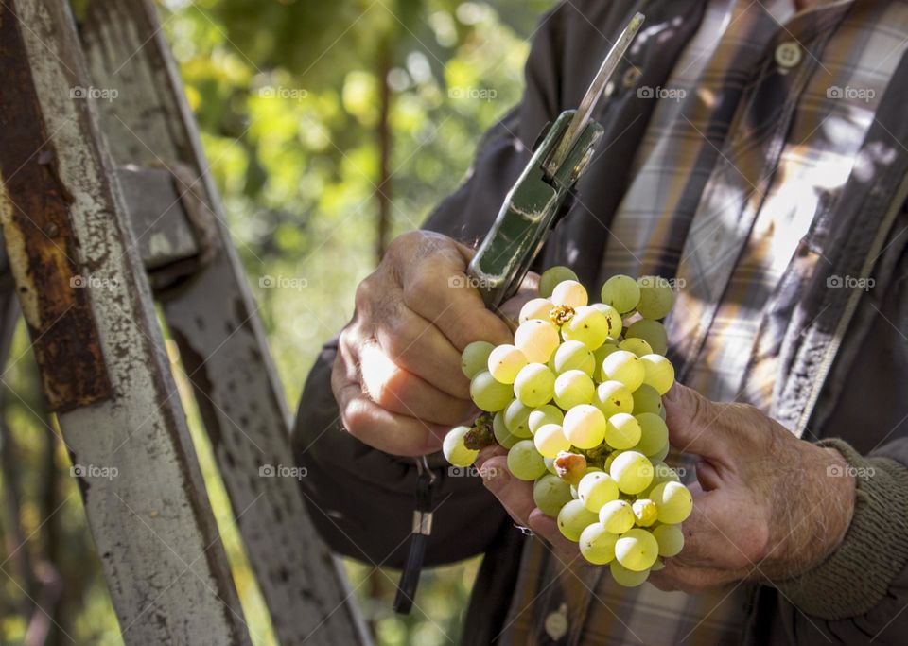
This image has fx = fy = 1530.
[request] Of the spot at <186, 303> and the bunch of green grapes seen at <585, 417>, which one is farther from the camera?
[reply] The spot at <186, 303>
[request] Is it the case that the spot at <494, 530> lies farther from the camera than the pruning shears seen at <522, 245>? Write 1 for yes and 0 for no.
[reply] 1
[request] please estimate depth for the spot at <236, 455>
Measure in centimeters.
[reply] 95.8 cm
